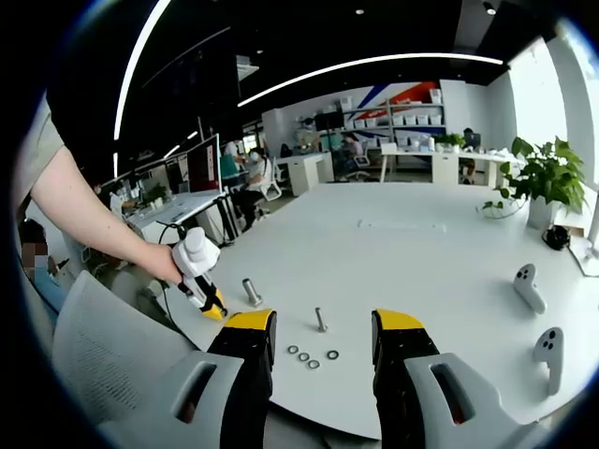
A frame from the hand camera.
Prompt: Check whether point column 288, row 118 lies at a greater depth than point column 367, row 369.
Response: Yes.

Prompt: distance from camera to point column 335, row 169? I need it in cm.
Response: ~450.4 cm.

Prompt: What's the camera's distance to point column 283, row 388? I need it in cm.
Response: ~21.4 cm.

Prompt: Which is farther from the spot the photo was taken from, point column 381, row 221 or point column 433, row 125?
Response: Point column 433, row 125.

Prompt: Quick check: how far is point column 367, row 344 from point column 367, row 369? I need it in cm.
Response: ~4.6 cm.

